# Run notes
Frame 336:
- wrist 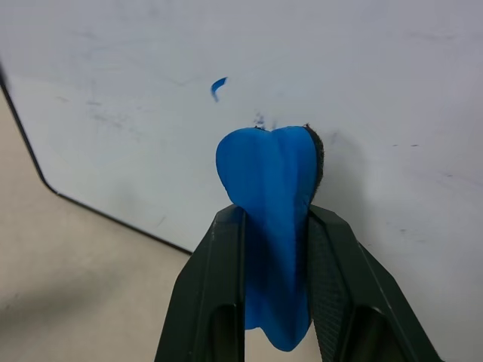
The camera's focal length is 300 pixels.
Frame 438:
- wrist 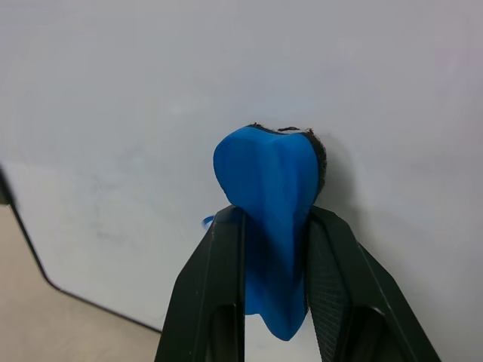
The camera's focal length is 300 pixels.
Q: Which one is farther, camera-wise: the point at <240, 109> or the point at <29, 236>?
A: point at <29, 236>
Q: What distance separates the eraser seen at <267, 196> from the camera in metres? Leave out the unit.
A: 0.084
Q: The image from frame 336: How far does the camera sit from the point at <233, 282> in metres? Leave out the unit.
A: 0.063
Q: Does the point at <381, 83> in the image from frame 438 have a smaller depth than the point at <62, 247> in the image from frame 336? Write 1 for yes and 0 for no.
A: 1
